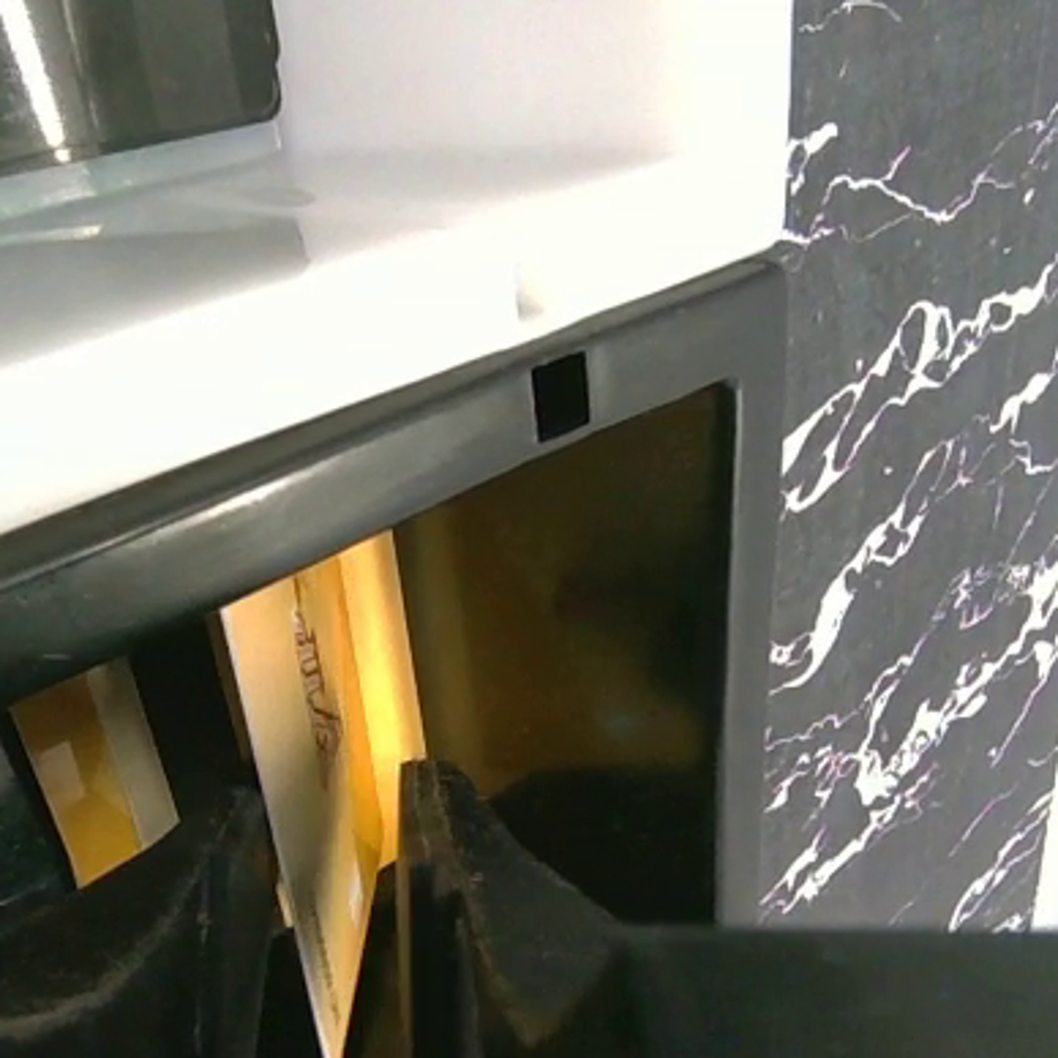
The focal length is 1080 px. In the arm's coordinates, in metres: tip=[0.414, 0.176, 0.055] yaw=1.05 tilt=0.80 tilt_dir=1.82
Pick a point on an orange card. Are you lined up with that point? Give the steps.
Orange card: pixel (312, 726)
Where the gripper would land if lowered vertically: (334, 772)
Offset right in the image ≈ -0.003 m
Offset up in the image ≈ 0.007 m
Image right, in the arm's axes = (cos(yaw), sin(yaw)) = (cos(1.05), sin(1.05)) = (0.498, 0.867)
Image up, in the arm's axes = (-sin(yaw), cos(yaw)) = (-0.867, 0.498)
Move = offset right × image right + offset up × image up = -0.003 × (0.498, 0.867) + 0.007 × (-0.867, 0.498) = (-0.008, 0.001) m
Goal = tip + move = (0.414, 0.176) + (-0.008, 0.001) = (0.406, 0.177) m
Distance to move = √((-0.008)² + 0.001²) = 0.008 m
Lined up (within 0.02 m)? 0.008 < 0.02, so yes
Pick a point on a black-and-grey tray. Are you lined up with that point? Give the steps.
Black-and-grey tray: pixel (203, 508)
Where the gripper would land if lowered vertically: (334, 772)
Offset right in the image ≈ -0.041 m
Offset up in the image ≈ 0.051 m
Image right, in the arm's axes = (cos(yaw), sin(yaw)) = (cos(1.05), sin(1.05)) = (0.498, 0.867)
Image up, in the arm's axes = (-sin(yaw), cos(yaw)) = (-0.867, 0.498)
Move = offset right × image right + offset up × image up = -0.041 × (0.498, 0.867) + 0.051 × (-0.867, 0.498) = (-0.065, -0.010) m
Goal = tip + move = (0.414, 0.176) + (-0.065, -0.010) = (0.349, 0.166) m
Distance to move = √((-0.065)² + (-0.010)²) = 0.066 m
Lined up (within 0.02 m)? 0.066 ≥ 0.02, so no
